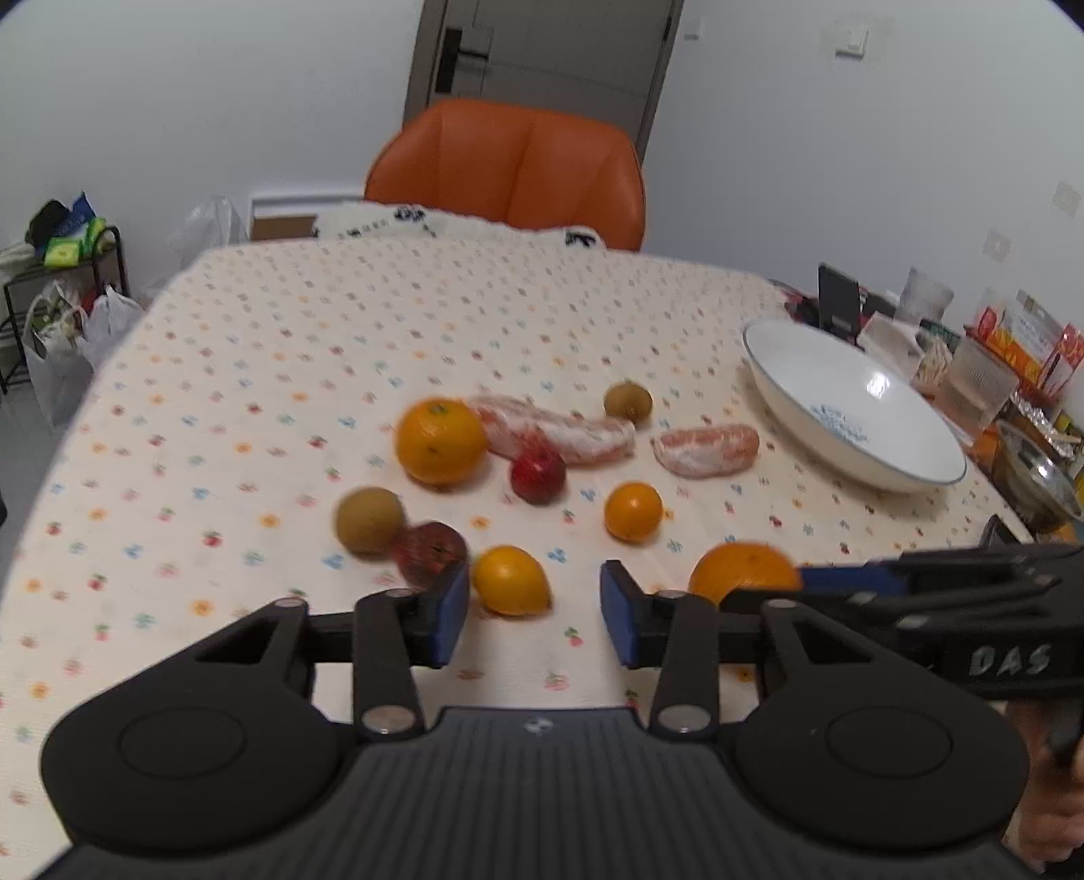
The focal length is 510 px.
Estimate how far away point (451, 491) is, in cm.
21.8
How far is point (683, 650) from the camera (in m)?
0.08
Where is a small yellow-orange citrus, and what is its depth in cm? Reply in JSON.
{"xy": [510, 581], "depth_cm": 16.7}
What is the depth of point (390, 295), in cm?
36.4
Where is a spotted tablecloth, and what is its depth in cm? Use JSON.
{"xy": [284, 352], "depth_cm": 27.8}
